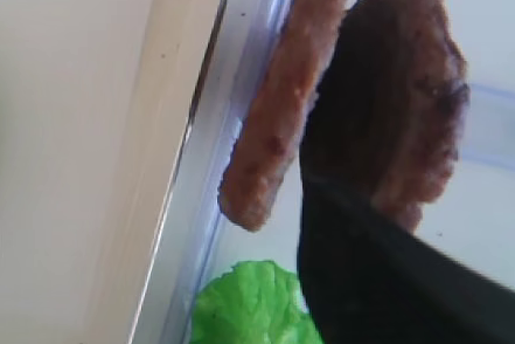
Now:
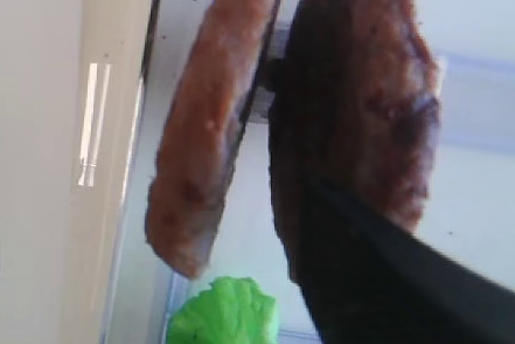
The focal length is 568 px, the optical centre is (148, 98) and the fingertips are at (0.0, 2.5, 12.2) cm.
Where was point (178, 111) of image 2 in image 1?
[270, 81]
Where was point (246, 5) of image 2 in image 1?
[325, 5]
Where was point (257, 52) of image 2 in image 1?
[334, 39]
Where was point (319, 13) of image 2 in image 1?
[362, 26]
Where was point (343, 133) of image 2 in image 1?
[388, 113]
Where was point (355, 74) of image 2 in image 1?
[401, 67]
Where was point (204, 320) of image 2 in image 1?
[225, 299]
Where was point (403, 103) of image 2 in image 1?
[444, 85]
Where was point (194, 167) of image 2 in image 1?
[280, 125]
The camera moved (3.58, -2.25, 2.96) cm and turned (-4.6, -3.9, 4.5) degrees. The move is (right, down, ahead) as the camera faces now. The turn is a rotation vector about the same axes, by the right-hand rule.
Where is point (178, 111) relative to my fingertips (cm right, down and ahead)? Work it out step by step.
Same point in image 1: (270, 81)
Lens distortion: small
Without the rotation = (270, 81) rotated by (4.6, 3.9, -4.5) degrees = (308, 23)
Disparity in x = 308 − 178 = 130 px
Pixels from centre = 308 − 148 = 160 px
Depth = (focal length × move right − pixels from centre × move ahead) ÷ disparity = (568 × 3.58 − 160 × 2.96) ÷ 130 = (2033.44 − 473.6) ÷ 130 = 1559.84 ÷ 130 = 12.0 cm
Right of the camera = (x − centre x) × depth ÷ focal length = (178 − 148) × 12.0 ÷ 568 = 0.6 cm
Down from the camera = (y − centre y) × depth ÷ focal length = (111 − 98) × 12.0 ÷ 568 = 0.3 cm
Offset = (right, down, depth) − fingertips = (0.6, 0.3, 12.0) − (0.0, 2.5, 12.2) = (0.6, -2.2, -0.2) cm
Between the fingers? no
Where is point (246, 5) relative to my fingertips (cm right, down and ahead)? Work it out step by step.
Same point in image 1: (325, 5)
Lens distortion: small
Without the rotation = (325, 5) rotated by (4.6, 3.9, -4.5) degrees = (362, -61)
Disparity in x = 362 − 246 = 116 px
Pixels from centre = 362 − 148 = 214 px
Depth = (focal length × move right − pixels from centre × move ahead) ÷ disparity = (568 × 3.58 − 214 × 2.96) ÷ 116 = (2033.44 − 633.44) ÷ 116 = 1400 ÷ 116 = 12.1 cm
Right of the camera = (x − centre x) × depth ÷ focal length = (246 − 148) × 12.1 ÷ 568 = 2.1 cm
Down from the camera = (y − centre y) × depth ÷ focal length = (5 − 98) × 12.1 ÷ 568 = -2.0 cm
Offset = (right, down, depth) − fingertips = (2.1, -2.0, 12.1) − (0.0, 2.5, 12.2) = (2.1, -4.5, -0.1) cm
Between the fingers? no
